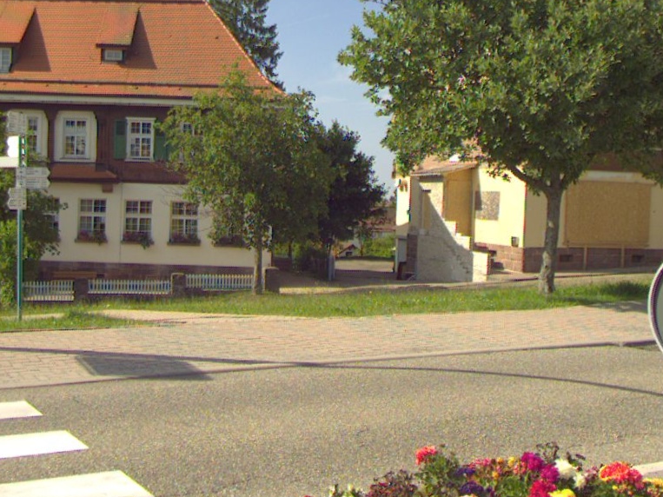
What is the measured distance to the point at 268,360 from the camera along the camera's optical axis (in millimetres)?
8603

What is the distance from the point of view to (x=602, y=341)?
10908 millimetres

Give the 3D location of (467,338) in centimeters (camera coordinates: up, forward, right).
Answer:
(-102, 1050, 157)

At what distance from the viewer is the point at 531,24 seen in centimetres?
1455

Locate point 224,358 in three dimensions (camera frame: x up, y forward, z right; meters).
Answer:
(-1.06, 8.56, -1.09)

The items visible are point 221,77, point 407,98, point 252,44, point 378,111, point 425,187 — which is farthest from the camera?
point 252,44

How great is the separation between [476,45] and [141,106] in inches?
1035

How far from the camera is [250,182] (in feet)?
100

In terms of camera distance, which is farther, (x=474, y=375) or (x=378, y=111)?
(x=378, y=111)

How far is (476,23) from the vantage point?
12810 mm

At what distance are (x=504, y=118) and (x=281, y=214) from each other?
20.7 metres

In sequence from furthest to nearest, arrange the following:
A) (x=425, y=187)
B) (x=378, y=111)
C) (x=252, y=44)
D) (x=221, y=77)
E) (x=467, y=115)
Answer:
1. (x=252, y=44)
2. (x=425, y=187)
3. (x=221, y=77)
4. (x=378, y=111)
5. (x=467, y=115)

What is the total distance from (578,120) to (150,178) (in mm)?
26684

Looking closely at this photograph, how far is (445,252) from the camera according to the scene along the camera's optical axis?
134 ft

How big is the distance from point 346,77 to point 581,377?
8190 millimetres

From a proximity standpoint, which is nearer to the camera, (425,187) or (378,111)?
(378,111)

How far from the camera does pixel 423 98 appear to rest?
50.1ft

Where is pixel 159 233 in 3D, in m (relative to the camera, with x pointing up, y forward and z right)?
(0.66, 38.23, -7.84)

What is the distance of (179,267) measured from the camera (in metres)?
38.3

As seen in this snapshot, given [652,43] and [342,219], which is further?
[342,219]

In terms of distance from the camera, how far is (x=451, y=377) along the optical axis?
8.33 meters

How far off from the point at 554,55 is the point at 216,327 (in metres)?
6.15

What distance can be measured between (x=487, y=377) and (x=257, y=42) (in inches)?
2420
